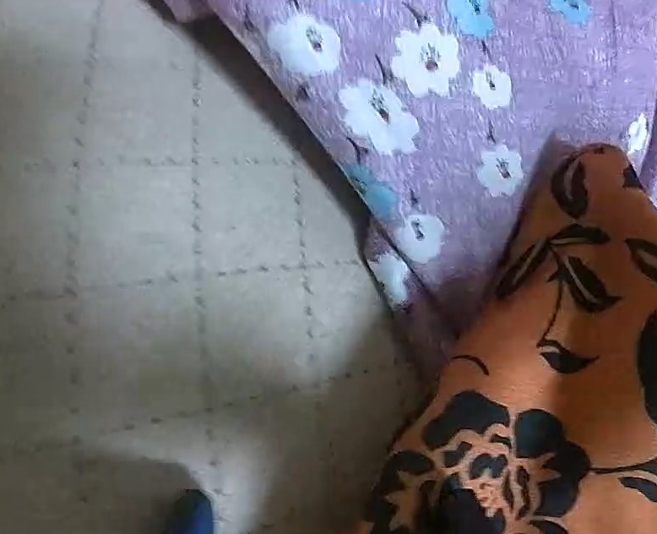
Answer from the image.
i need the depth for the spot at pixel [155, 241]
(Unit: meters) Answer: 0.111 m
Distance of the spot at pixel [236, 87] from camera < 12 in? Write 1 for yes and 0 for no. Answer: 1
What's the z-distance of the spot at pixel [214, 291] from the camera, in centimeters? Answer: 11.7 cm
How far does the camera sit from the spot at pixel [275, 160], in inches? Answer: 5.5 in
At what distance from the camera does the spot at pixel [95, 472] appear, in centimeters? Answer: 8.8 cm
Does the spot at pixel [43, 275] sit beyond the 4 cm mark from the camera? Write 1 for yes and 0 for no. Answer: 1
